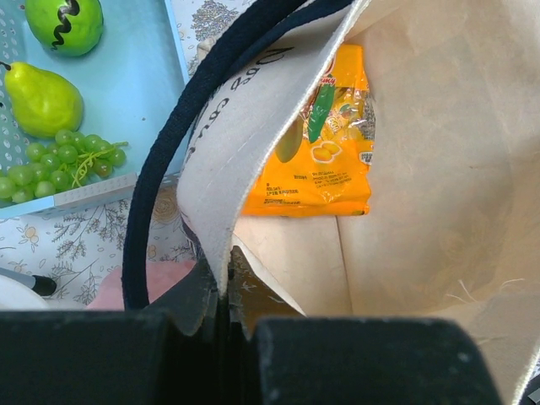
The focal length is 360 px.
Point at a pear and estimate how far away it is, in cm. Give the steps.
Pixel: (47, 103)
Opposite edges: (12, 103), (70, 83)
Apparent size = √((70 - 12)² + (103 - 83)²) = 61 px
Actual size ≈ 6.1 cm
Distance = focal length × actual size / apparent size = 360 × 6.1 / 61 = 36.0 cm
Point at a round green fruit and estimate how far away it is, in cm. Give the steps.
Pixel: (65, 21)
Opposite edges: (30, 28), (102, 28)
Apparent size = 102 - 30 = 72 px
Actual size ≈ 7.4 cm
Distance = focal length × actual size / apparent size = 360 × 7.4 / 72 = 37.0 cm
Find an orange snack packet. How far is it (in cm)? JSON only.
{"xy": [310, 183], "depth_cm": 34.0}
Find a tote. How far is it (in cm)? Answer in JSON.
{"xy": [358, 265], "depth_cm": 36.2}
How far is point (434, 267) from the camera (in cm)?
32.1
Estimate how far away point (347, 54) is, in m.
0.357
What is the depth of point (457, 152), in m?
0.316
